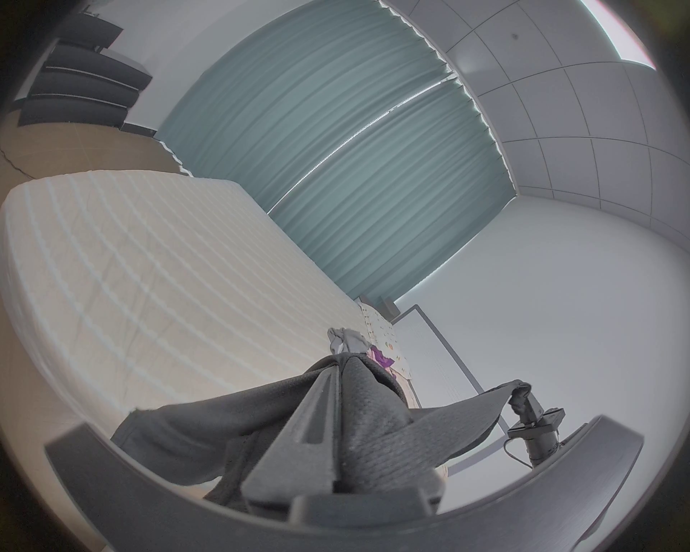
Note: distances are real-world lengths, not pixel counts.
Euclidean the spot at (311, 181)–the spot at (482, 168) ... 6ft
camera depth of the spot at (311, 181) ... 5ft
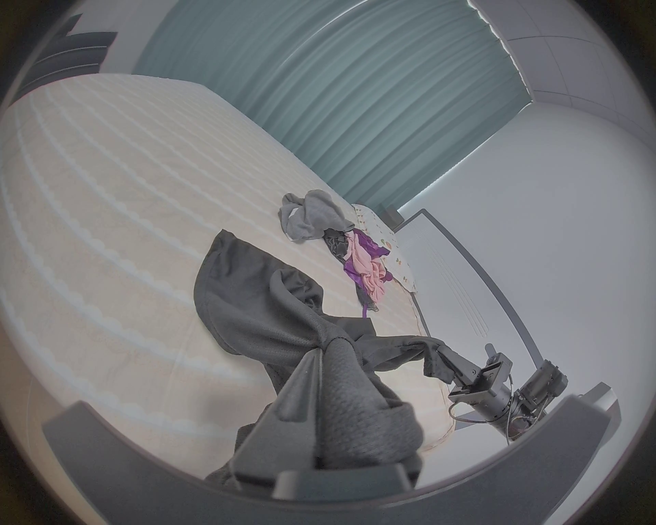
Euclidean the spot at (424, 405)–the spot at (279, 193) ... 3ft
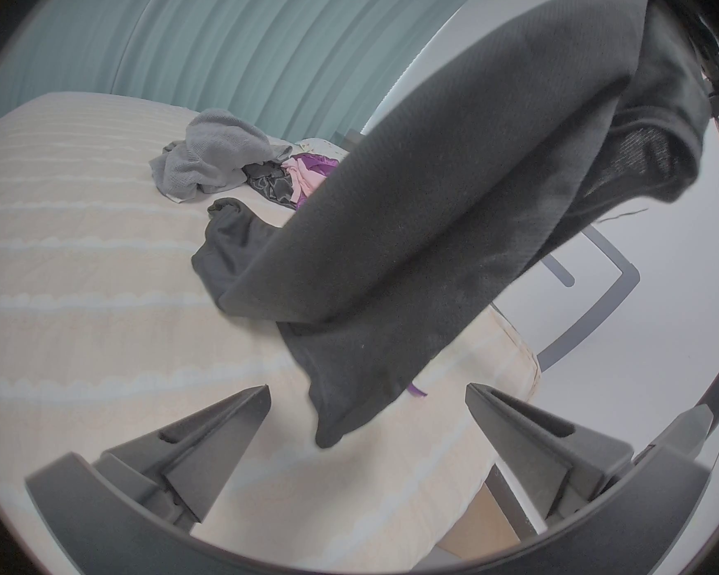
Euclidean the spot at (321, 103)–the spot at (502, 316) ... 5ft
